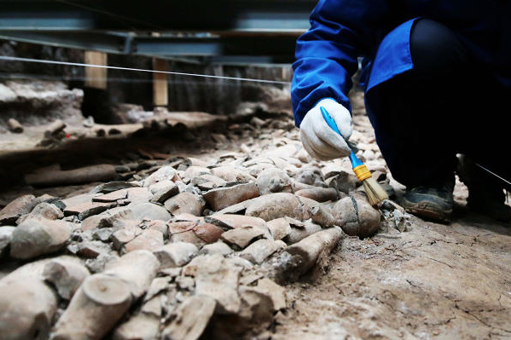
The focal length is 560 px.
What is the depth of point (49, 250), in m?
0.844
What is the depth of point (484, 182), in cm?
154.8
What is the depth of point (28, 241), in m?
0.828
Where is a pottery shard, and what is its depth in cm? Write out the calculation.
Location: (309, 252)
Edges: (281, 275), (340, 228)
Apparent span = √((340 − 281)² + (275 − 228)²) = 75 px
True span ≈ 12.9 cm
Distance from the camera = focal length × true span / apparent span = 560 × 12.9 / 75 = 96.3 cm
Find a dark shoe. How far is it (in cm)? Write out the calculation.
Location: (484, 192)
Edges: (458, 159), (508, 222)
Apparent span = √((508 − 458)² + (222 − 159)²) = 80 px
True span ≈ 22.3 cm
Distance from the camera = focal length × true span / apparent span = 560 × 22.3 / 80 = 156.1 cm
